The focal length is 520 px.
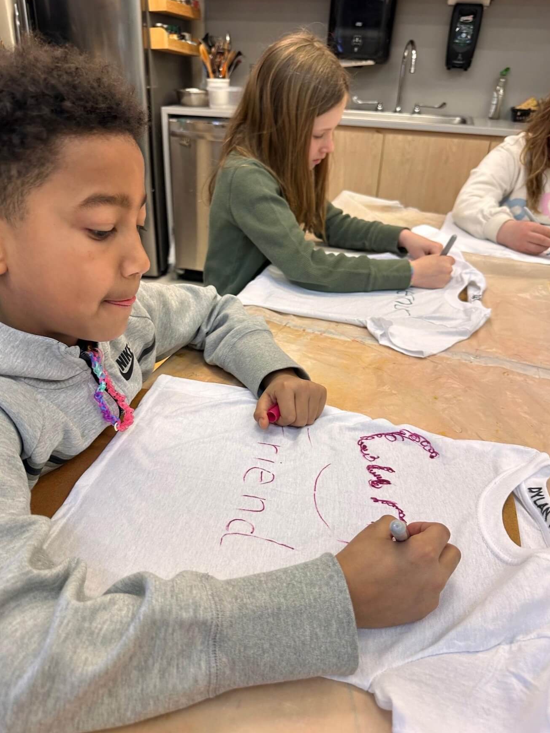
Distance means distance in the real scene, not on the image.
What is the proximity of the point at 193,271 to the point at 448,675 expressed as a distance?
9.01ft

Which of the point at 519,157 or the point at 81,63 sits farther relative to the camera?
the point at 519,157

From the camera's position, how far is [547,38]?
2.47 meters

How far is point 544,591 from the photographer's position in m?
0.40

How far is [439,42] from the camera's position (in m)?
2.60

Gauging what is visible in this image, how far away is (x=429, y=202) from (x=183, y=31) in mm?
1579

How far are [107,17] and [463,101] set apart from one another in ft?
5.76

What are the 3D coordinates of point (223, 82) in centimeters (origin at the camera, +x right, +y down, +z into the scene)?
(-25, -141, 257)

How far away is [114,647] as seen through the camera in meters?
0.35

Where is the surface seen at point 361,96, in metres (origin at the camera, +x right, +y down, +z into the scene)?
(0.47, -1.48, 2.84)

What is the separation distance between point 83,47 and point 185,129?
1.75ft

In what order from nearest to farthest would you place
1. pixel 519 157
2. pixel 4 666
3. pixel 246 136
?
1. pixel 4 666
2. pixel 246 136
3. pixel 519 157

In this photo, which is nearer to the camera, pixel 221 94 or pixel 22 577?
pixel 22 577

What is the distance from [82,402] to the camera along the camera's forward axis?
59 centimetres

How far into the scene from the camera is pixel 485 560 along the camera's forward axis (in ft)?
1.55

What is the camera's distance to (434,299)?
105cm

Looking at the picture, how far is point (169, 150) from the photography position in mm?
2608

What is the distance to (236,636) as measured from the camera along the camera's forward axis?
14.7 inches

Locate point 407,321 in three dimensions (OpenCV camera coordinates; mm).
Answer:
(246, -83, 966)

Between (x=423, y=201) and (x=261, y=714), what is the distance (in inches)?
95.2

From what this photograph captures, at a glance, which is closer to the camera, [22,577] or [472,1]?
[22,577]

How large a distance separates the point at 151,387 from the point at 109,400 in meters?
0.10

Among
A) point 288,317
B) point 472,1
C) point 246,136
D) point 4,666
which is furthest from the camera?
point 472,1
